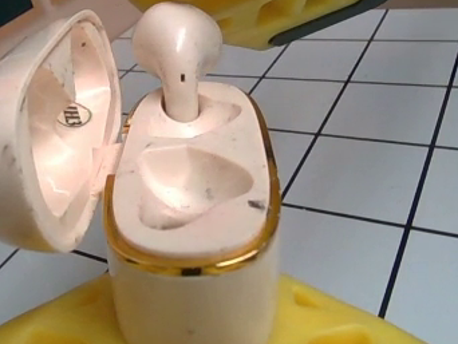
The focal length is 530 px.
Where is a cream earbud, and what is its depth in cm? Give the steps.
Pixel: (177, 40)
Endpoints: (133, 45), (206, 71)
Size in the image = sqrt((206 - 133)^2 + (71 - 45)^2) = 77 px
Real size: about 1.3 cm
Distance = focal length * real size / size in the image = 530 * 1.3 / 77 = 8.9 cm
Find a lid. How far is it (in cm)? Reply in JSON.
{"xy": [11, 170], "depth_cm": 7.2}
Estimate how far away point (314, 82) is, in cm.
58.7
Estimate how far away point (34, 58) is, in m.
0.083
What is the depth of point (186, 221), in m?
0.067
